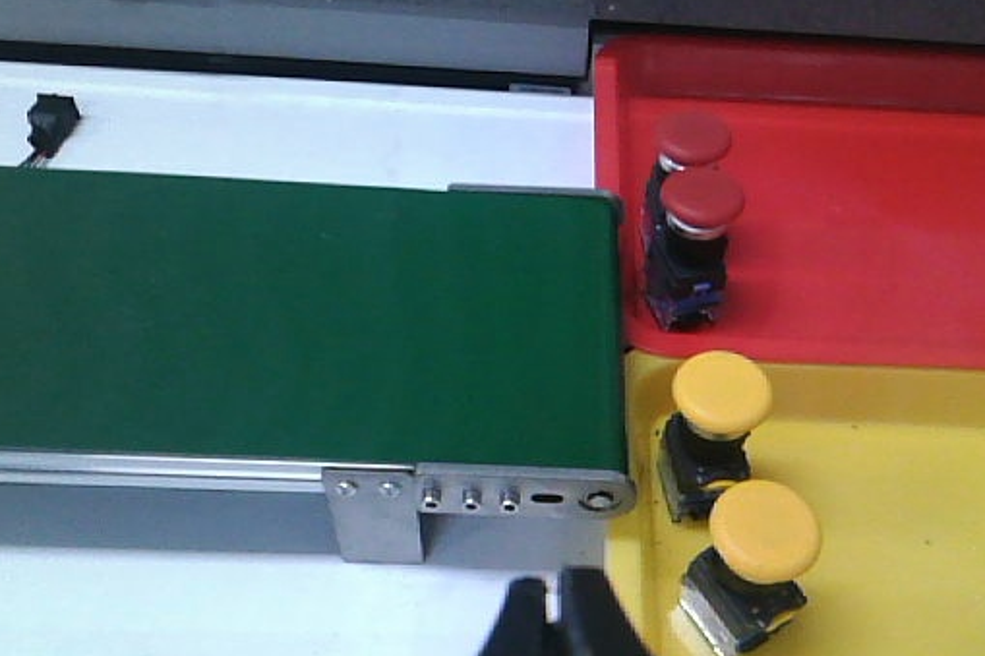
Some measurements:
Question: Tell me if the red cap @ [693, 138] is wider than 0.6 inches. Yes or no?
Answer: yes

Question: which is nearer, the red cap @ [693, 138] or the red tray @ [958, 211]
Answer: the red cap

